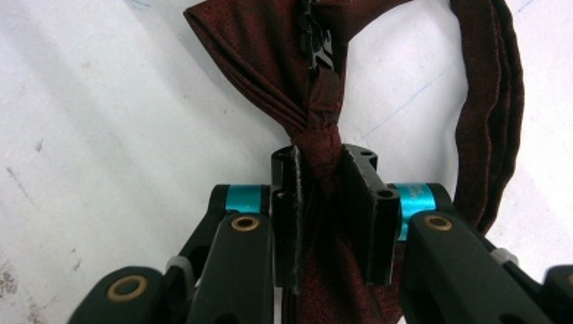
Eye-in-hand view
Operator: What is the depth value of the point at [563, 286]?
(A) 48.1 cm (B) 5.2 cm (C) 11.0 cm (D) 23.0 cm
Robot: B
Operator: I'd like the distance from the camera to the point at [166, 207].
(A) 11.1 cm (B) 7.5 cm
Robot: A
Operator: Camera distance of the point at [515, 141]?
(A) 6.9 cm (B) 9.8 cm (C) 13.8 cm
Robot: B
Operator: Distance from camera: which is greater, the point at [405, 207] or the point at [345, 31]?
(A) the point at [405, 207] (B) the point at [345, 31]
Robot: B
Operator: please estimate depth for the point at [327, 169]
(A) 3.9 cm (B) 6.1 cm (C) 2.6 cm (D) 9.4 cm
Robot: D
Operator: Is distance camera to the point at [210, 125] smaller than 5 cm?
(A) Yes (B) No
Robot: B
